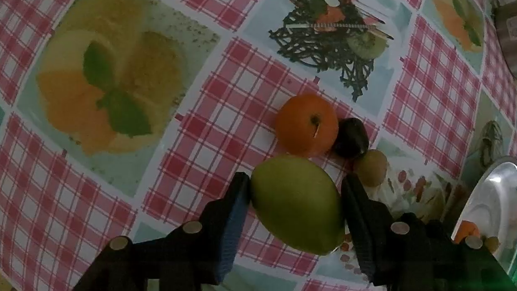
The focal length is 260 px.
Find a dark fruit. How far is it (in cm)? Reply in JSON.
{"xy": [352, 142], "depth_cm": 15.5}
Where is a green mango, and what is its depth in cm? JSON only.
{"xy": [296, 202], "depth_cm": 9.8}
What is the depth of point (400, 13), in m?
0.206
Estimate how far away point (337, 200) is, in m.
0.105
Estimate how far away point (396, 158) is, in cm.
18.9
